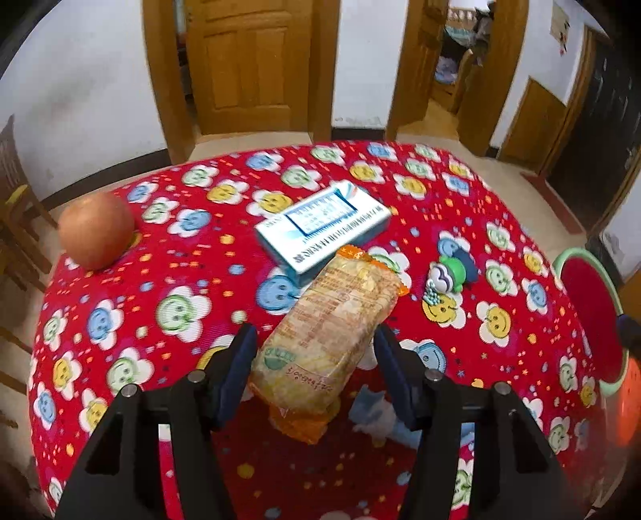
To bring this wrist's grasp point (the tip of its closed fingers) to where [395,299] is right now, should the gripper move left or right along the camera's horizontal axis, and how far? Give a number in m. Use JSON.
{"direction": "right", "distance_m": 0.041}

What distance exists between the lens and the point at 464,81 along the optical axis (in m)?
1.879

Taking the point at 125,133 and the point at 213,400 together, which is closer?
the point at 213,400

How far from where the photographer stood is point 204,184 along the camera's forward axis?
0.225m

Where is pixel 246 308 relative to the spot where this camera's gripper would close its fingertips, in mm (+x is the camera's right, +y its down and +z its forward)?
(-44, -7, 18)

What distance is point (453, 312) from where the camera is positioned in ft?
0.496

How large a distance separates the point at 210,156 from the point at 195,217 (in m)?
1.360

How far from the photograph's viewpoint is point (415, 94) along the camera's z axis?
1532mm

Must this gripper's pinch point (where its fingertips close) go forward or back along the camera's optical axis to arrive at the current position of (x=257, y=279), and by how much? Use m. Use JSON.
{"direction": "forward", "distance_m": 0.031}

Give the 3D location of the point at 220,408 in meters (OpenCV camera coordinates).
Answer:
(-0.031, 0.045, 0.064)

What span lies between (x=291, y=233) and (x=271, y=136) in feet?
5.009

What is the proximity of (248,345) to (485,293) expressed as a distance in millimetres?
175

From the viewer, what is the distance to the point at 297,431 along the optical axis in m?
0.095

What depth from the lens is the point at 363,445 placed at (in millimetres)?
103

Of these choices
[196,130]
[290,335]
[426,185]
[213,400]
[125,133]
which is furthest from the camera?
[196,130]

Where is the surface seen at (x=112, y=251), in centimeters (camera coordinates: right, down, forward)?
(-17.3, -1.1, 15.4)

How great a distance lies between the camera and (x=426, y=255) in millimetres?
182

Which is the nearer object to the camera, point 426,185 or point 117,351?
point 117,351

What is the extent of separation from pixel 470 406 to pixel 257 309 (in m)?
0.127

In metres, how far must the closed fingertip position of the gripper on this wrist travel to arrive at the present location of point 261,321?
0.036

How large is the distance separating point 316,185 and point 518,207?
5.601ft

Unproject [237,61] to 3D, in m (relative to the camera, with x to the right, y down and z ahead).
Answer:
(-0.481, -1.229, 1.045)

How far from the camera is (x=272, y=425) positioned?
4.26 inches

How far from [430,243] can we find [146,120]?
1522 millimetres

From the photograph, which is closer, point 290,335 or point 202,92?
point 290,335

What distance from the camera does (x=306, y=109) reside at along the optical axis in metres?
1.317

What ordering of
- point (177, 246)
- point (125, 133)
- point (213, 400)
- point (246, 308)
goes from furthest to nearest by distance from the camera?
1. point (125, 133)
2. point (177, 246)
3. point (246, 308)
4. point (213, 400)
